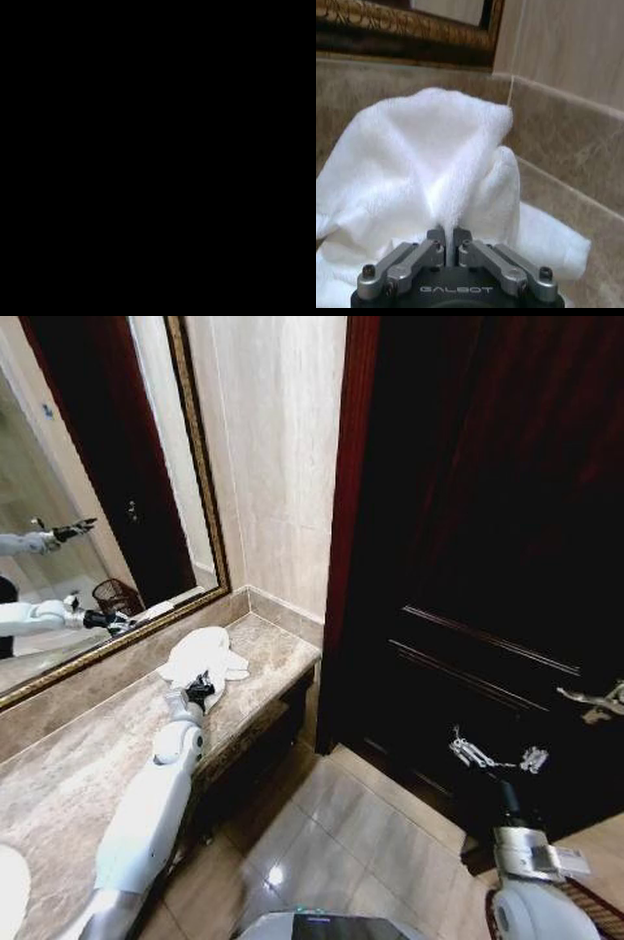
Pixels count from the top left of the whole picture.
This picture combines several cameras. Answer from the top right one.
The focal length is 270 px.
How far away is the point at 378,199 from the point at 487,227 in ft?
0.291

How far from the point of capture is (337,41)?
0.269m

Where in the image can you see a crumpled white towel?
[414, 164]

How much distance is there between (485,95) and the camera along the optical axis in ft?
1.592

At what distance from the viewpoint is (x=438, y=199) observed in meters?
0.200

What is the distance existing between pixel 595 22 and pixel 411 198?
40.8 cm

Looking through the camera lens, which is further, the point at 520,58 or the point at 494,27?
the point at 520,58

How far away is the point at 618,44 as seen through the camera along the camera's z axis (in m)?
0.445

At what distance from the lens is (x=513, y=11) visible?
1.703 ft

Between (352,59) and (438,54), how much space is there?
0.129 m

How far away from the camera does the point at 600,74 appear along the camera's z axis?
0.462m

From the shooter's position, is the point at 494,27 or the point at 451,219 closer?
the point at 451,219

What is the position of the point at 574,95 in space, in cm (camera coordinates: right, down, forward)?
(18.0, -7.7, 48.7)

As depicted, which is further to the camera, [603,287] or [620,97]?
[620,97]

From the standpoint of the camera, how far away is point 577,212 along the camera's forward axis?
0.424m

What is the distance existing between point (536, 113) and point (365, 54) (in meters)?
0.332

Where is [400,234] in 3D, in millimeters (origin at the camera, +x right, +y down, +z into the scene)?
(-54, 47, 200)

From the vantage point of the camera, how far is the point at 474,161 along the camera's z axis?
20.8cm
